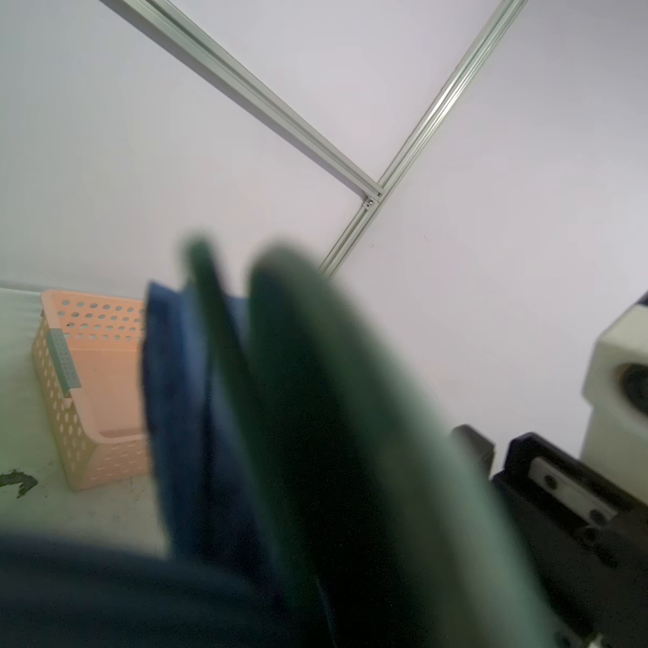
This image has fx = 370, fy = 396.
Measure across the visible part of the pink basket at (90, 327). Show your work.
True size ≈ 21.8 cm
Edges: (87, 293), (94, 485)
Size in the image = sqrt((94 - 87)^2 + (485 - 293)^2) = 192 px
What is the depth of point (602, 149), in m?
0.671
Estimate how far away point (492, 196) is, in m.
0.767
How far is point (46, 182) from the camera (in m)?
0.460
